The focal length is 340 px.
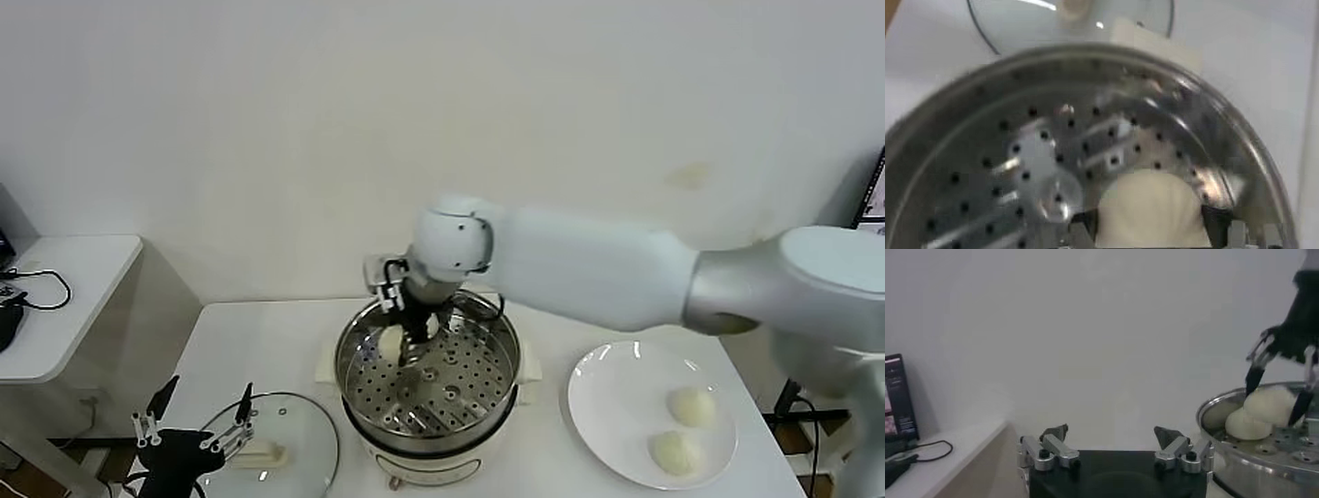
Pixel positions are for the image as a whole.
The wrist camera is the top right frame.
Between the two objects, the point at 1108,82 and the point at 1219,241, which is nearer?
the point at 1219,241

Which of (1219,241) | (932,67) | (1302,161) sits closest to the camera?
(1219,241)

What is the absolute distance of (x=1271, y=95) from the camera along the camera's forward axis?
51.8cm

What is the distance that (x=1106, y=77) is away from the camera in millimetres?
259

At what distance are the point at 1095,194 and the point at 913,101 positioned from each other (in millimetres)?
272

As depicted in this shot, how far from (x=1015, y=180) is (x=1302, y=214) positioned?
0.439 meters

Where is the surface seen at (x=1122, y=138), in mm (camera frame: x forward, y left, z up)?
(286, -18, -12)

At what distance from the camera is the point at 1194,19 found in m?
0.521

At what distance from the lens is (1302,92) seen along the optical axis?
533 millimetres

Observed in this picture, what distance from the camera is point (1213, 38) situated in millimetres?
520

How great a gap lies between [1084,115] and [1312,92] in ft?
1.481

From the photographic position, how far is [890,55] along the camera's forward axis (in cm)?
43.0

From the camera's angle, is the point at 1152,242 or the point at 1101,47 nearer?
the point at 1152,242

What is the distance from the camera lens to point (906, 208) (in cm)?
23.9

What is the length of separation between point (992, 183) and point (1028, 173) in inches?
1.09

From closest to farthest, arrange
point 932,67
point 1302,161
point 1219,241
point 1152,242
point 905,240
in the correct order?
point 1219,241 → point 1152,242 → point 905,240 → point 932,67 → point 1302,161

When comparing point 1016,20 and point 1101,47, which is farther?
point 1016,20

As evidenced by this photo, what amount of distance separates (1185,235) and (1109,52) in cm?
13.5

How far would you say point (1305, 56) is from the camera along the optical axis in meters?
0.549

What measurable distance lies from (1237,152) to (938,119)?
8.69 inches

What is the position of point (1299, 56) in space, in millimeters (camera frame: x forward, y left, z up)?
(545, -334, 115)

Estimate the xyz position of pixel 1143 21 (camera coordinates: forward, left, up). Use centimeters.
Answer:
(50.3, -6.3, 15.1)

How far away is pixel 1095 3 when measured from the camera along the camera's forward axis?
19.41 inches
